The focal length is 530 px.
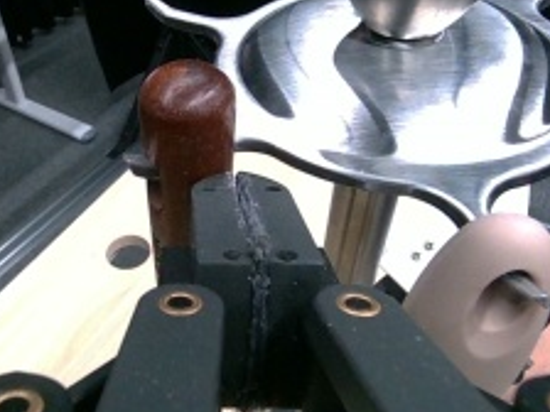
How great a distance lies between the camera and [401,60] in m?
0.121

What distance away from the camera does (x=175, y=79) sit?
0.096 metres

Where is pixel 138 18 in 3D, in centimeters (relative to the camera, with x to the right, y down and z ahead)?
(-42.9, -59.4, 161.8)

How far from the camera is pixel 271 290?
0.081m

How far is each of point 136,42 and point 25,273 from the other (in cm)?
128.2

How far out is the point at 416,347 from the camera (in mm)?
67

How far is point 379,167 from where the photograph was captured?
107 mm

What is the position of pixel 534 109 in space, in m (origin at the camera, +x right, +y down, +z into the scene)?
(0.052, -0.020, 0.116)

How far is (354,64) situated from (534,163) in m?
0.040

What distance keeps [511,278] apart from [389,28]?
0.057 meters

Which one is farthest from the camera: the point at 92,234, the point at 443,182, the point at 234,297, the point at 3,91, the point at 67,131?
the point at 3,91

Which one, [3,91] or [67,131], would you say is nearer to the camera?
[67,131]

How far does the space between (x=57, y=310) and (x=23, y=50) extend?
6.730 ft

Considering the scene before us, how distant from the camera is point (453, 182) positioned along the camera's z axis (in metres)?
0.105

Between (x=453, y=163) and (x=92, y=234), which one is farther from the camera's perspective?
(x=92, y=234)

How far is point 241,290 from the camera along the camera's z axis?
0.080 meters

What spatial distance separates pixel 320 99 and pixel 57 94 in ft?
6.847

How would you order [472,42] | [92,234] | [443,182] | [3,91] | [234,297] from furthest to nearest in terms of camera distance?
[3,91], [92,234], [472,42], [443,182], [234,297]

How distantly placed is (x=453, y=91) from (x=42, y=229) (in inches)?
61.20

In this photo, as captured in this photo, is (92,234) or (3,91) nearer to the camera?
(92,234)

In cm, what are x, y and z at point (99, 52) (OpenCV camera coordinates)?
(-55.3, -48.5, 160.3)

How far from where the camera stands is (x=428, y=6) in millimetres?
109

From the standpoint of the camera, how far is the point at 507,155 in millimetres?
109
